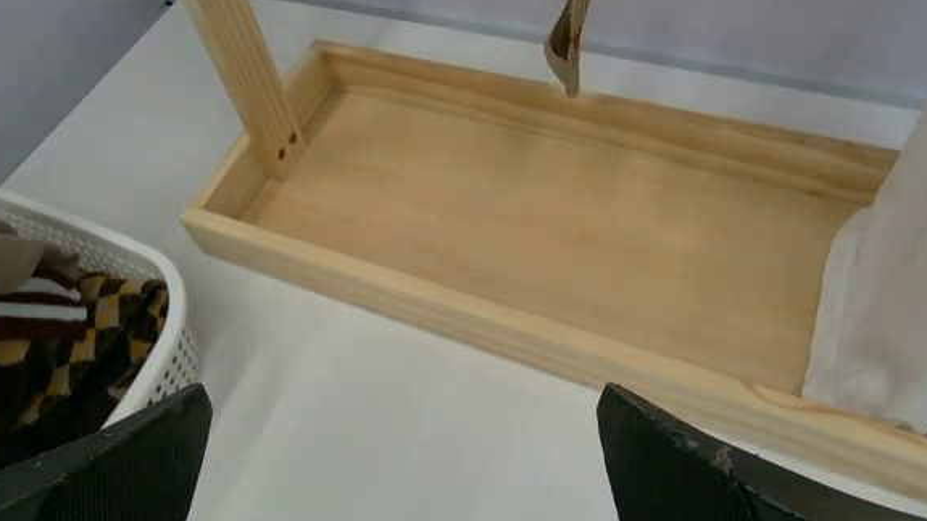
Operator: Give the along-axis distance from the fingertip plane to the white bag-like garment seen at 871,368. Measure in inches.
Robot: approximately 5.5 in
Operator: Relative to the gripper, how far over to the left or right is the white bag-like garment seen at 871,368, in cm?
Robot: right 28.7 cm
